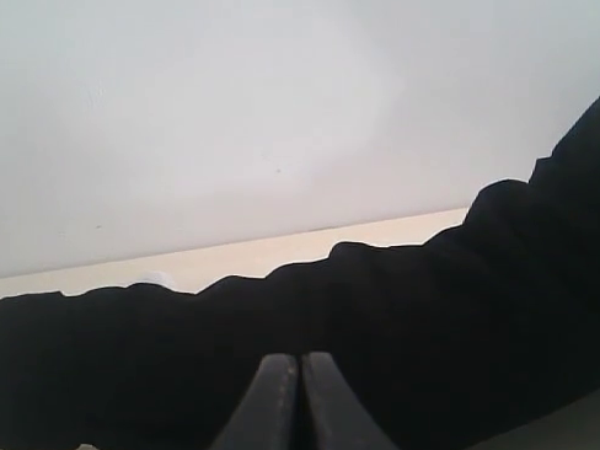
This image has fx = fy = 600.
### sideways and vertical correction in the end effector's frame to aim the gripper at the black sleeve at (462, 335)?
8.4 centimeters to the right, then 7.8 centimeters down

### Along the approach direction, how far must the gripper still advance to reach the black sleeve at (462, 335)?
Approximately 15.8 centimeters

